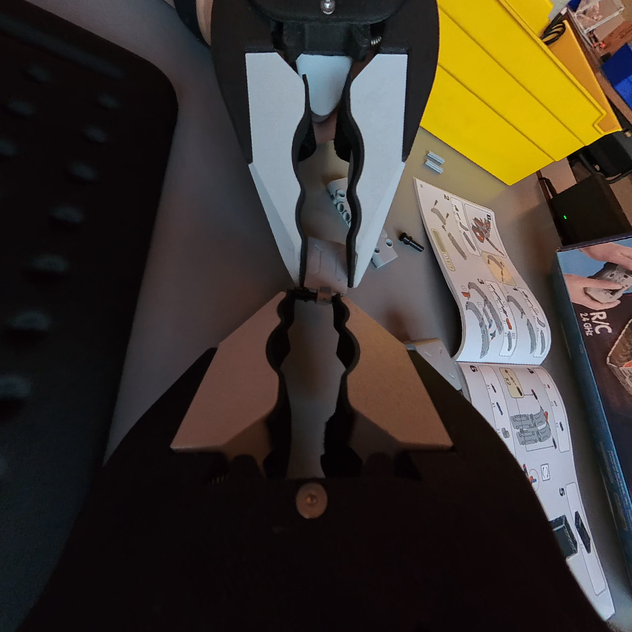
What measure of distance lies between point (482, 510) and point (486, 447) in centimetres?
1.5

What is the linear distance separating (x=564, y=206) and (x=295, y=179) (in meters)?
0.485

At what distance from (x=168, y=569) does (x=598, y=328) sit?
35.9 cm

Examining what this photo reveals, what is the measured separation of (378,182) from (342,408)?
0.346 feet

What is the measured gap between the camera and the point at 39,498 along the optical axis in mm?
78

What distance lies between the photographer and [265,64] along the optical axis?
11.1cm

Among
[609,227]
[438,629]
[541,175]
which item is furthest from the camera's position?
[541,175]

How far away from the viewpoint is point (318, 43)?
0.117 m

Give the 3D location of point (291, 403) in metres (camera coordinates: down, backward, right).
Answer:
(0.046, -0.140, -0.013)

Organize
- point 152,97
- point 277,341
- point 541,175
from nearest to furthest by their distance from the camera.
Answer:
point 277,341 < point 152,97 < point 541,175

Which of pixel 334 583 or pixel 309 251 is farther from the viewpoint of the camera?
pixel 309 251

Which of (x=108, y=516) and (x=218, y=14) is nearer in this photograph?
(x=108, y=516)

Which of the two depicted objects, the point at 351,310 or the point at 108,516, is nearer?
the point at 108,516

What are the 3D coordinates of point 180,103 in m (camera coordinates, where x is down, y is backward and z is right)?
(-0.131, -0.164, -0.084)

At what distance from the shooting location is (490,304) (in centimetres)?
22.2

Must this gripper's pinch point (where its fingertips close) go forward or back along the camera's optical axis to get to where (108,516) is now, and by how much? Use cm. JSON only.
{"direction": "back", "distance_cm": 10.2}

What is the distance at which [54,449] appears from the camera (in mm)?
83

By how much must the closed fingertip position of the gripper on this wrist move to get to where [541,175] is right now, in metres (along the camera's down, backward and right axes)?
(-0.221, -0.291, 0.380)

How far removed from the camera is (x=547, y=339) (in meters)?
0.249

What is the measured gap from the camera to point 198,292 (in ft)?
0.444

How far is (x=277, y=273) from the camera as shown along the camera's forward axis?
0.159 meters

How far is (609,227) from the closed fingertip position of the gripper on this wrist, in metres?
0.465

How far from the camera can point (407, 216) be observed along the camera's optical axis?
0.237 meters

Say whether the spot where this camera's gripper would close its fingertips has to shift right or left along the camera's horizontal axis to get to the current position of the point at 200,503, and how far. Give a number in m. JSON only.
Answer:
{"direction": "left", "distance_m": 0.020}

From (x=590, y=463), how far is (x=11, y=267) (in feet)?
1.374

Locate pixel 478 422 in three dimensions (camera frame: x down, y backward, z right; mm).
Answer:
(28, -69, 42)

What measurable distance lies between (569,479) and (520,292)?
0.537ft
